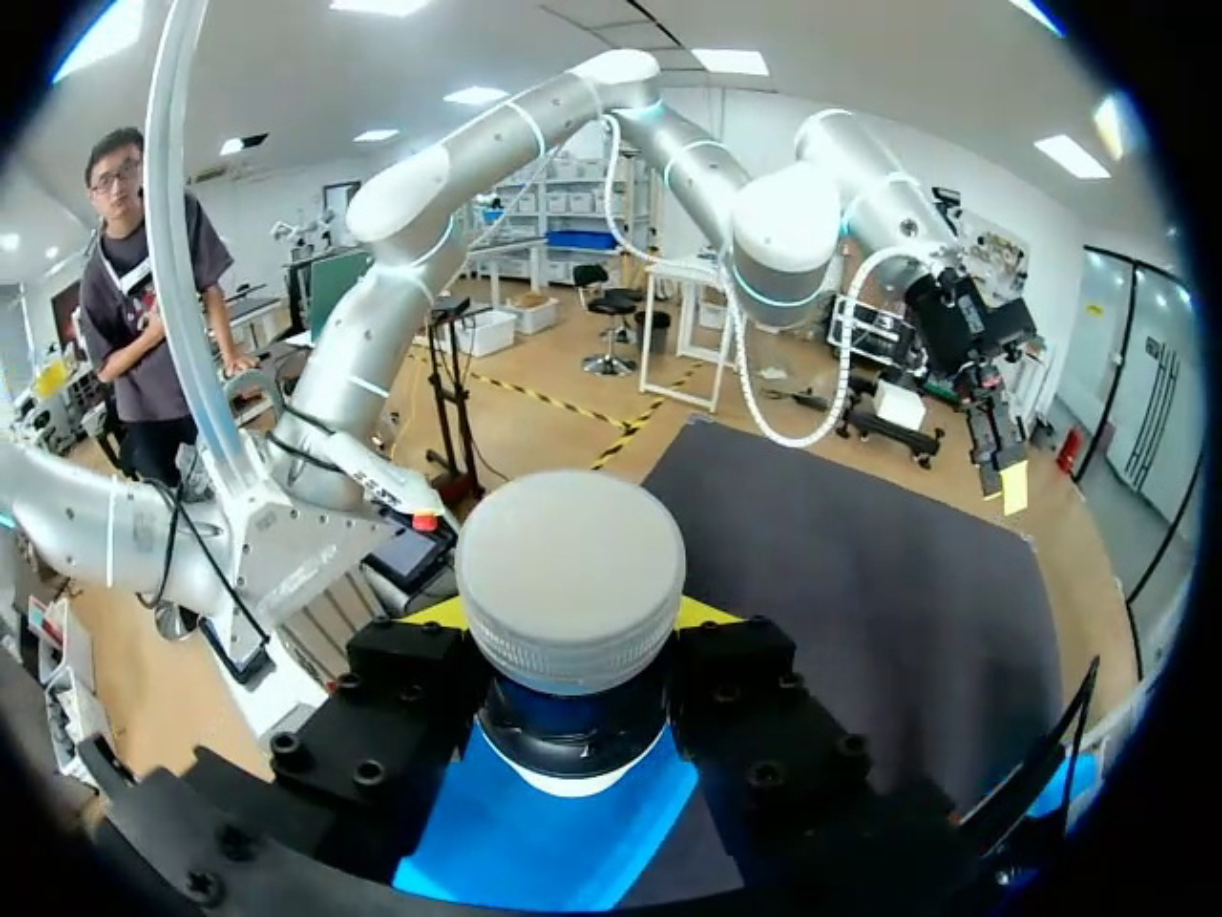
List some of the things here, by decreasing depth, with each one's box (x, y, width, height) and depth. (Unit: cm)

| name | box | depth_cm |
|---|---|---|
| white storage box | [546, 262, 27, 21] | 411.1 |
| white storage box | [567, 191, 27, 23] | 369.6 |
| white storage box | [552, 157, 28, 23] | 356.4 |
| white storage box | [697, 302, 29, 29] | 312.5 |
| white storage box | [502, 298, 56, 36] | 304.7 |
| black office chair | [575, 264, 70, 80] | 285.0 |
| white storage box | [441, 309, 75, 48] | 264.0 |
| black office chair | [573, 264, 67, 112] | 239.4 |
| black tripod | [426, 298, 59, 210] | 143.1 |

